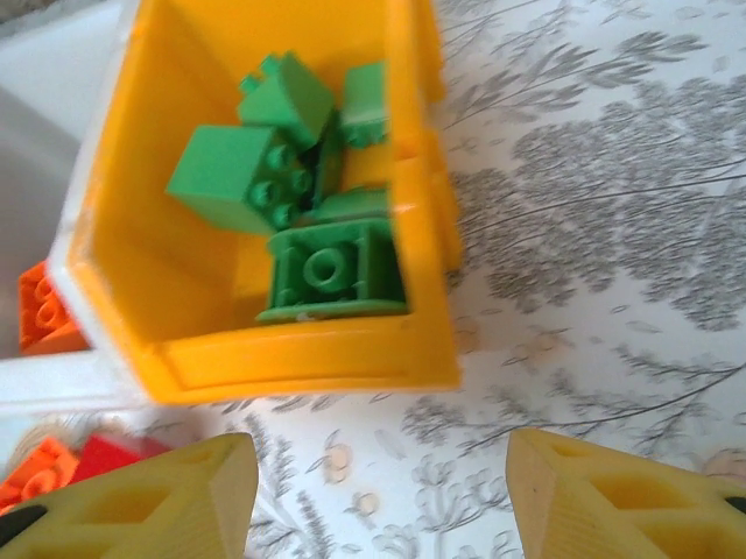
In the wrist camera's image, what's the vertical gap between the green bricks @ 332,274 and the gripper's pointing direction in cm? Up 0.4cm.
The yellow-orange bin @ 291,361 sideways from the fingers: how far in cm? Left 2.9cm.
Work out how far left or right the green bricks @ 332,274 is from the claw. Measure in cm. Left 1.6cm.
Along the approach direction, how far must the gripper still advance to reach the green bricks @ 332,274 in cm? About 8.0cm.
